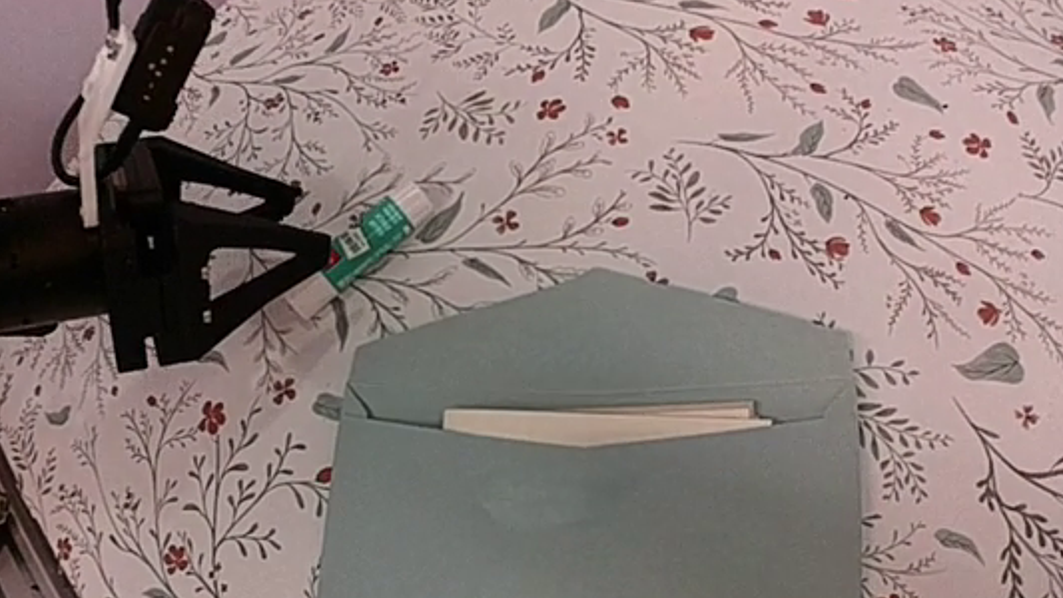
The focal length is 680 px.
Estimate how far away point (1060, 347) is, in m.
0.227
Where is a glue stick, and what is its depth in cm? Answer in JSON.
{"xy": [377, 228], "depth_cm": 34.1}
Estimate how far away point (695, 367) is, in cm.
27.2
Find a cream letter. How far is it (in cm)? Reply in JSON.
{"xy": [611, 423], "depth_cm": 25.5}
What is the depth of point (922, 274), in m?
0.263
